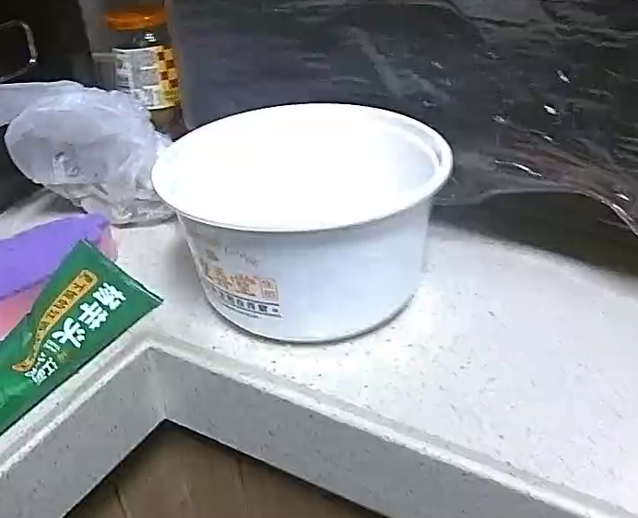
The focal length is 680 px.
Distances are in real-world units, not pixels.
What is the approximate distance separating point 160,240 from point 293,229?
17.9cm

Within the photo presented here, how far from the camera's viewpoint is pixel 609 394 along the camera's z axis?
0.302 meters

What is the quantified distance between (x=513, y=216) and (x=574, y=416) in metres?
0.178

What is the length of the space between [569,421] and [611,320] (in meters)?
0.085

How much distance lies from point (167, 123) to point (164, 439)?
0.287 meters

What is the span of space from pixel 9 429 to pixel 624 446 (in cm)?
27.9

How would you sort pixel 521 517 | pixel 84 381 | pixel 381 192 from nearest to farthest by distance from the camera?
pixel 521 517 < pixel 84 381 < pixel 381 192

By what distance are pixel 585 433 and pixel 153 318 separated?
8.94 inches

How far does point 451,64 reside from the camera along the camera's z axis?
35.5cm

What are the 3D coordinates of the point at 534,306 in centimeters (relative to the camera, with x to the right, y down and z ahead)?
(11.7, 2.3, 36.1)

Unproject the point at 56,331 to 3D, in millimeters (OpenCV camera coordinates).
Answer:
(-128, 34, 319)

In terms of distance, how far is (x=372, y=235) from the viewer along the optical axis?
297mm

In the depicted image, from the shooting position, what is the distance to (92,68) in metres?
0.532

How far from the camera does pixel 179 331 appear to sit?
35.1 cm

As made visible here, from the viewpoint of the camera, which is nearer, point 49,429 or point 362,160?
point 49,429

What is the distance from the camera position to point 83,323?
1.071 feet

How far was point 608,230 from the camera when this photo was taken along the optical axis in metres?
0.359

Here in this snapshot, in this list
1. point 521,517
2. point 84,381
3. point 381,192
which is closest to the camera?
point 521,517

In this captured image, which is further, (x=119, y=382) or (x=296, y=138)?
(x=296, y=138)

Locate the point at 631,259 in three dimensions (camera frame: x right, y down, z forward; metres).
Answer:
(0.194, -0.006, 0.398)

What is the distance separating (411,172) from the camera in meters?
0.356

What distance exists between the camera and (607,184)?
334 mm
